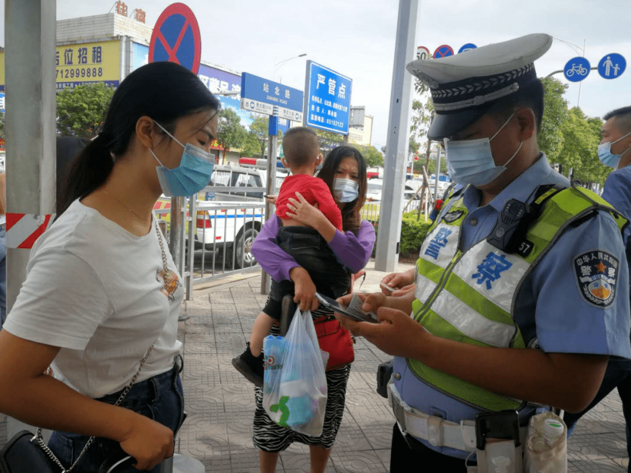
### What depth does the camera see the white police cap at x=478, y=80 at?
4.2 ft from the camera.

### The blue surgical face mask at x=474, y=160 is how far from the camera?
It's about 4.3 ft away.

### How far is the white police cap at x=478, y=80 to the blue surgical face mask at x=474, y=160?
Looks like 0.5 ft.

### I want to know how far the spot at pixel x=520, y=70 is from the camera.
It's about 4.1 ft away.

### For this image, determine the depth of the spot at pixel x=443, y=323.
Maybe 4.2 ft.

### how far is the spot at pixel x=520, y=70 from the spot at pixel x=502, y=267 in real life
Straight line: 1.2 ft.

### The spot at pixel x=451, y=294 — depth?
Depth: 4.2 ft.

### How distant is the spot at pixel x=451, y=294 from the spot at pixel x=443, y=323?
About 0.2 ft.

